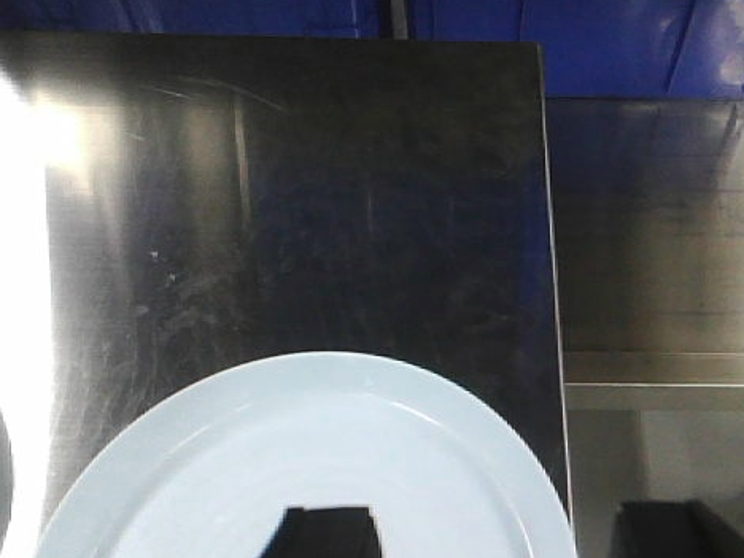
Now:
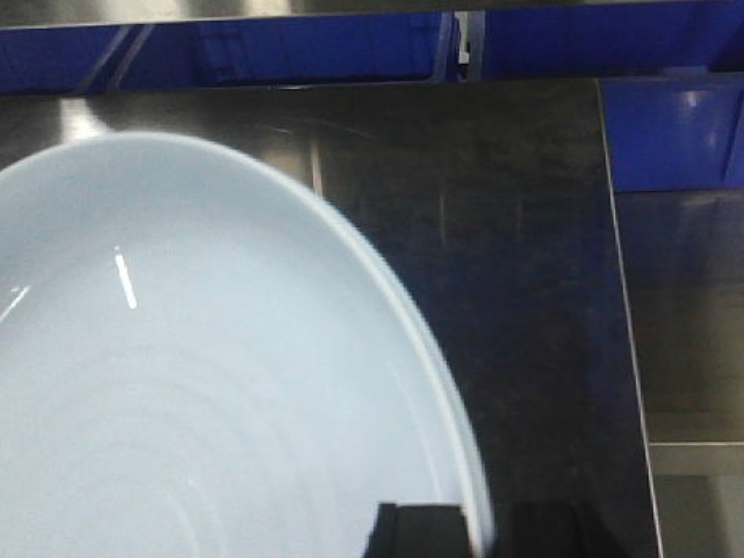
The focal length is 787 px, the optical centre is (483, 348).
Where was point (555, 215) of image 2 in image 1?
[488, 228]
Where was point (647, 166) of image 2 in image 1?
[588, 72]
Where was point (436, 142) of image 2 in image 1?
[358, 122]
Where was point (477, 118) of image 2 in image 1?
[405, 91]
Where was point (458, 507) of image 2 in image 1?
on the gripper
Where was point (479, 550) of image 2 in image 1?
on the gripper
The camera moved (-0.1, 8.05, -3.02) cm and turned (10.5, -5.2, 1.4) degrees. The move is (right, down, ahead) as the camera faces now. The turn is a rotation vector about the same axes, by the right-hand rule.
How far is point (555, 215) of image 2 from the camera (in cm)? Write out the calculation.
Match in image 1: (488, 228)
Lens distortion: small
Corrected for the turn = (488, 228) rotated by (-10.5, 5.2, -1.4) degrees = (558, 372)
Disparity in y = 372 - 215 = 157 px
Pixels from centre = 372 - 348 = 24 px
Depth = (focal length · move down - pixels from centre · move ahead) / disparity = (787 · 8.05 - 24 · (-3.02)) / 157 = (6335.35 - (-72.48)) / 157 = 6407.83 / 157 = 40.8 cm
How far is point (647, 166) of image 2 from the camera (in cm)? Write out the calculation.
Match in image 1: (588, 72)
Lens distortion: small
Corrected for the turn = (588, 72) rotated by (-10.5, 5.2, -1.4) degrees = (651, 220)
Disparity in y = 220 - 166 = 54 px
Pixels from centre = 220 - 348 = -128 px
Depth = (focal length · move down - pixels from centre · move ahead) / disparity = (787 · 8.05 - (-128) · (-3.02)) / 54 = (6335.35 - 386.56) / 54 = 5948.79 / 54 = 110.2 cm
